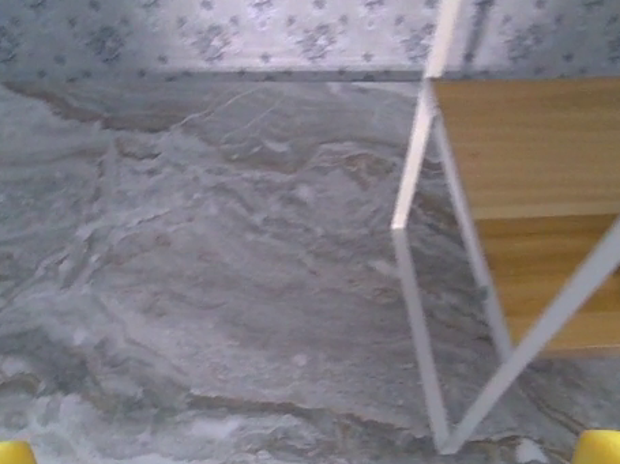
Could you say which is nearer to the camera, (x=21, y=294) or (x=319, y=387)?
(x=319, y=387)

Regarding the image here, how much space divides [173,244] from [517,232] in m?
0.30

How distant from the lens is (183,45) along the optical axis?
599 mm

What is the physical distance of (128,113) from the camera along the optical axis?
1.899 feet

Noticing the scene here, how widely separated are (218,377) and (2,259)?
0.23m

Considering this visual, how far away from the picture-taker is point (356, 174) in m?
0.53

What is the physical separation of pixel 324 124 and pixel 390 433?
1.071 feet

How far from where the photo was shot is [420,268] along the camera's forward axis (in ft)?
1.54

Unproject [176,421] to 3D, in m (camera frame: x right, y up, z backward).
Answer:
(-0.098, -0.139, -0.382)

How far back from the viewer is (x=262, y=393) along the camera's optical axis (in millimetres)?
397

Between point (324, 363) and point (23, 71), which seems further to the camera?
point (23, 71)

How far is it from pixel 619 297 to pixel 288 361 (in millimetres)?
235

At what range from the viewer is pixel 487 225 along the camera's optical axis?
0.29 meters

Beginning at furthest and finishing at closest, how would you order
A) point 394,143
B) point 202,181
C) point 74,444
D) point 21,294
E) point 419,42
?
point 419,42, point 394,143, point 202,181, point 21,294, point 74,444

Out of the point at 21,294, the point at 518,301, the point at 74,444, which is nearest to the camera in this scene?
the point at 518,301

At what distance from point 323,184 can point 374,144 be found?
77 mm

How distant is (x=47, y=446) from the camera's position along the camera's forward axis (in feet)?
1.21

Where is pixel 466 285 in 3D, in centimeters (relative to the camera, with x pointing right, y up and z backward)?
(13.4, -4.6, -46.2)

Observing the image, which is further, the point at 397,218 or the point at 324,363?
the point at 397,218

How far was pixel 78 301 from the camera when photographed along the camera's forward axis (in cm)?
43.9

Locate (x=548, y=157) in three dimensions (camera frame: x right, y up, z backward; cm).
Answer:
(14.3, 4.5, -32.8)

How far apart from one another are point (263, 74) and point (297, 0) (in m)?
0.09

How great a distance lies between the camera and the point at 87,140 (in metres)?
0.55
